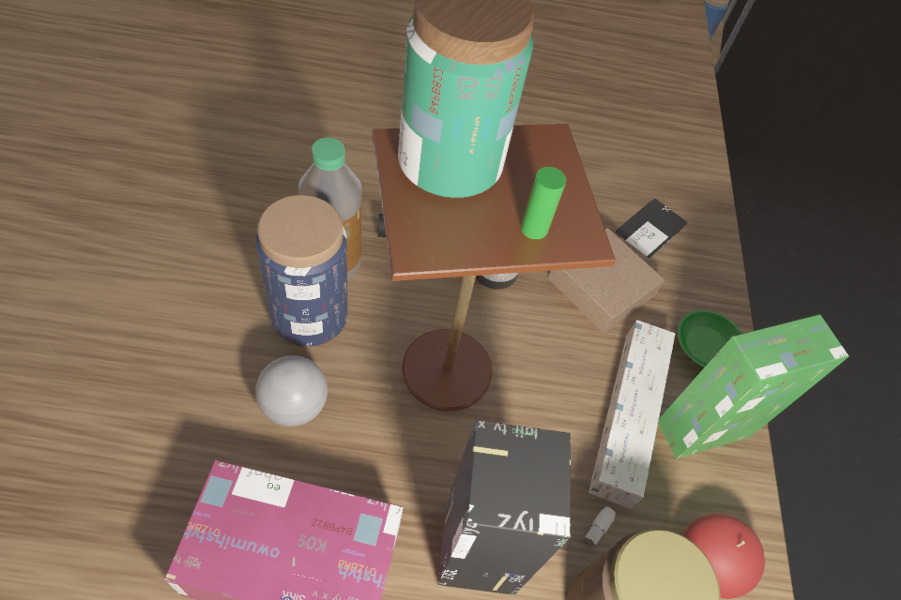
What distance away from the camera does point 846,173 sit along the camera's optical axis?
6.597 feet

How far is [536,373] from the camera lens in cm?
74.6

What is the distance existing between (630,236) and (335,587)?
1.762ft

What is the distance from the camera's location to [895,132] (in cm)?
213.8

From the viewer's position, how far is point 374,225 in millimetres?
830

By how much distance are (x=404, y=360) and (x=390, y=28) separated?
0.56 meters

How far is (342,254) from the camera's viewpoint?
0.64 meters

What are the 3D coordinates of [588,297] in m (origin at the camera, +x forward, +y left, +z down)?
(0.770, -0.152, -0.003)

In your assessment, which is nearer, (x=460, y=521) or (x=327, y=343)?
(x=460, y=521)

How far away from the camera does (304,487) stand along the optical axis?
0.58m

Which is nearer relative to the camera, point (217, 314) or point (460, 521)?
point (460, 521)

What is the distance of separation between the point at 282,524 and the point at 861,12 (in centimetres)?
275.9

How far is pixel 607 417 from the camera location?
28.32 inches

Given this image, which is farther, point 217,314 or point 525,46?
point 217,314

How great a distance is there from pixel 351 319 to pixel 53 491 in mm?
317

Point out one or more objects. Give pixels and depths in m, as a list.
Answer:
- box (506,507): 0.465 m
- ball (291,391): 0.635 m

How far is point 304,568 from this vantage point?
21.64 inches

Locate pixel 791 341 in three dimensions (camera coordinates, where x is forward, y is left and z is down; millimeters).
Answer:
(587, -285, 35)
